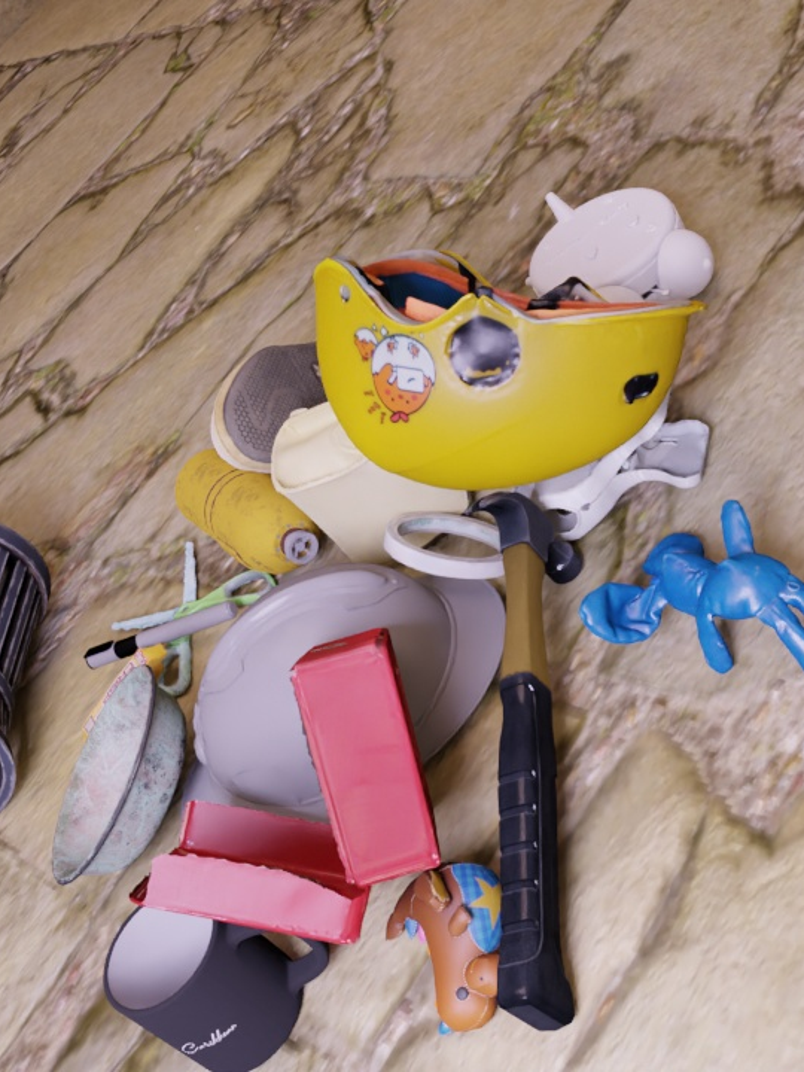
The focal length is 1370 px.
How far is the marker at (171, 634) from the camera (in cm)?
107.8
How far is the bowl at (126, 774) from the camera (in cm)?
94.7
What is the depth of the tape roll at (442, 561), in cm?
94.2
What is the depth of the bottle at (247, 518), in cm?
109.4
